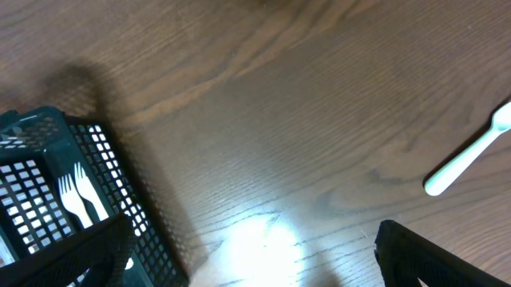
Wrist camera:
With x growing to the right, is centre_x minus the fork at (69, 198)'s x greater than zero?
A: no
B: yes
B
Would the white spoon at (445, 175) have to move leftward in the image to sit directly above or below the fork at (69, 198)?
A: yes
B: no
A
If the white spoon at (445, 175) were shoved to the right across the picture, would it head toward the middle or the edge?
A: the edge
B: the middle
A
